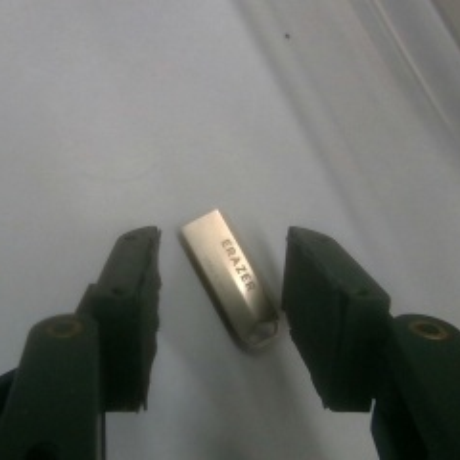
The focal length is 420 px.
Please estimate the real-world length of the small silver USB stick at pixel (230, 280), taking its longest visible dimension. Use a full sentence.
Measured end to end, the small silver USB stick at pixel (230, 280) is approximately 39 mm.

Would you mind estimating how wide the small silver USB stick at pixel (230, 280) is? Use a full sentence.
To grasp the small silver USB stick at pixel (230, 280), the gripper must open about 14 mm.

